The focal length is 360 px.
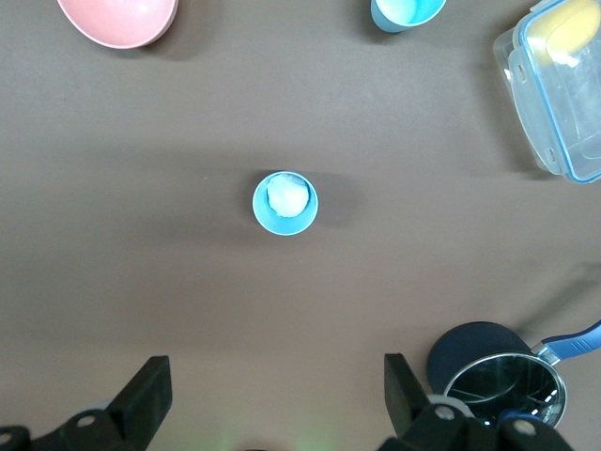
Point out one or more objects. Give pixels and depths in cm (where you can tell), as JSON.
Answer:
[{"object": "paler blue cup", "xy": [285, 203], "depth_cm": 49.6}, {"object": "clear lidded container", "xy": [554, 85]}, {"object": "pink bowl", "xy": [117, 19], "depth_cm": 42.9}, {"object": "small black pot", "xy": [488, 371], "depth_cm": 54.6}]

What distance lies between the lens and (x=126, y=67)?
1.501ft

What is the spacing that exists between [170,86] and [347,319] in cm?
41.3

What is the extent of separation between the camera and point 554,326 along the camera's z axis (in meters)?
0.56

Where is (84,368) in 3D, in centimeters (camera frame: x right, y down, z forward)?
(-36.3, 23.7, 60.1)

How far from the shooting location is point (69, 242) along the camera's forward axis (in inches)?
20.95

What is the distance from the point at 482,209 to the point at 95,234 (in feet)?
1.82

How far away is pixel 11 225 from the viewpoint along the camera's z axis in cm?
52.6

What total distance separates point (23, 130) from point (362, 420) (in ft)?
2.23

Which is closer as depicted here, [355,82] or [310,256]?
[355,82]

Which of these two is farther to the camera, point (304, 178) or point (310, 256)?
point (310, 256)

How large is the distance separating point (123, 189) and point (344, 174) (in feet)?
1.01

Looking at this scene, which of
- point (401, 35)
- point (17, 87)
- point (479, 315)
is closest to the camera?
point (401, 35)

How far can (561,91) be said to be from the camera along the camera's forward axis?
0.40 metres

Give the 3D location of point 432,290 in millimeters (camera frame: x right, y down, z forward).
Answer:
(194, 95, 541)

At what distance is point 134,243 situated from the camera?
1.740 ft

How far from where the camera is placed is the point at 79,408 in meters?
0.63

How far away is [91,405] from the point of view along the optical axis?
0.62 m
